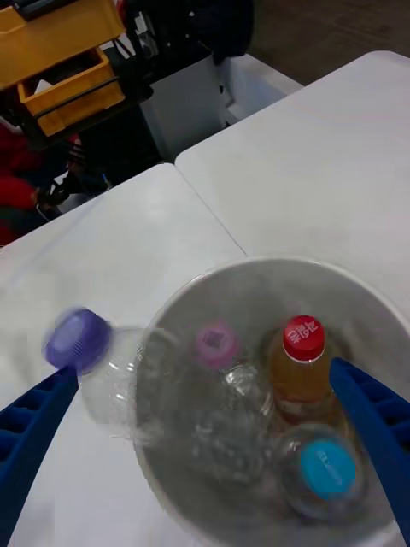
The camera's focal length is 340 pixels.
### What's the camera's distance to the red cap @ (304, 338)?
Approximately 25.4 centimetres.

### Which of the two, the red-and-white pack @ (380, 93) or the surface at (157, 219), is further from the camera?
Not in view.

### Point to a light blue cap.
(329, 467)

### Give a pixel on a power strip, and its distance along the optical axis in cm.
No power strip in this image.

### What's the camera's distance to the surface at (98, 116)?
Approximately 102.7 centimetres.

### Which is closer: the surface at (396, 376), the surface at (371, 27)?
The surface at (396, 376).

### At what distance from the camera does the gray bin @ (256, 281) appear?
Approximately 30.7 centimetres.

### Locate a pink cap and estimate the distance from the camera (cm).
(214, 343), 26.7 centimetres

